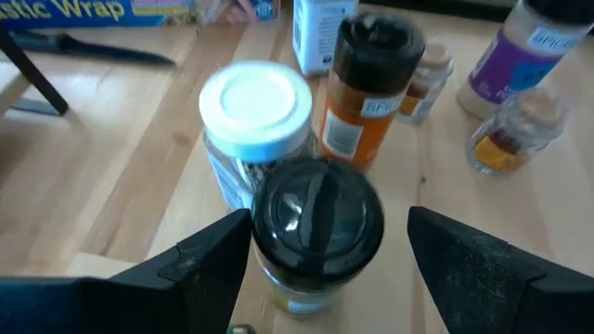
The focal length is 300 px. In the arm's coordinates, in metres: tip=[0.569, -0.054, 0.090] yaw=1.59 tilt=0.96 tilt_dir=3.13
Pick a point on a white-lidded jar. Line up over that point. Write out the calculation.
White-lidded jar: pixel (255, 106)
Going straight down, the gripper lands at: (326, 221)
Gap right in the image ≈ -0.027 m
Gap up in the image ≈ 0.040 m
Image right, in the arm's axes = (cos(yaw), sin(yaw)) = (cos(1.59), sin(1.59)) = (-0.019, 1.000)
Image up, in the arm's axes = (-sin(yaw), cos(yaw)) = (-1.000, -0.019)
Move = gap right × image right + gap up × image up = -0.027 × (-0.019, 1.000) + 0.040 × (-1.000, -0.019) = (-0.039, -0.028) m
Target = tip + move = (0.569, -0.054) + (-0.039, -0.028) = (0.530, -0.082) m
Length of the move = √((-0.039)² + (-0.028)²) = 0.048 m
Already lined up (within 0.02 m)? 0.048 ≥ 0.02, so no
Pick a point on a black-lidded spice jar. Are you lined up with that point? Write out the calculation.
Black-lidded spice jar: pixel (316, 223)
Going straight down, the gripper lands at: (326, 221)
Gap right in the image ≈ -0.005 m
Gap up in the image ≈ -0.008 m
Image right, in the arm's axes = (cos(yaw), sin(yaw)) = (cos(1.59), sin(1.59)) = (-0.019, 1.000)
Image up, in the arm's axes = (-sin(yaw), cos(yaw)) = (-1.000, -0.019)
Move = gap right × image right + gap up × image up = -0.005 × (-0.019, 1.000) + (-0.008) × (-1.000, -0.019) = (0.008, -0.005) m
Target = tip + move = (0.569, -0.054) + (0.008, -0.005) = (0.577, -0.059) m
Length of the move = √(0.008² + (-0.005)²) = 0.009 m
Lined up (within 0.02 m)? 0.009 < 0.02, so yes
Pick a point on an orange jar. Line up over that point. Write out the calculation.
Orange jar: pixel (361, 102)
Going straight down, the gripper lands at: (326, 221)
Gap right in the image ≈ 0.024 m
Gap up in the image ≈ 0.076 m
Image right, in the arm's axes = (cos(yaw), sin(yaw)) = (cos(1.59), sin(1.59)) = (-0.019, 1.000)
Image up, in the arm's axes = (-sin(yaw), cos(yaw)) = (-1.000, -0.019)
Move = gap right × image right + gap up × image up = 0.024 × (-0.019, 1.000) + 0.076 × (-1.000, -0.019) = (-0.076, 0.023) m
Target = tip + move = (0.569, -0.054) + (-0.076, 0.023) = (0.493, -0.031) m
Length of the move = √((-0.076)² + 0.023²) = 0.079 m
Already lined up (within 0.02 m)? 0.079 ≥ 0.02, so no
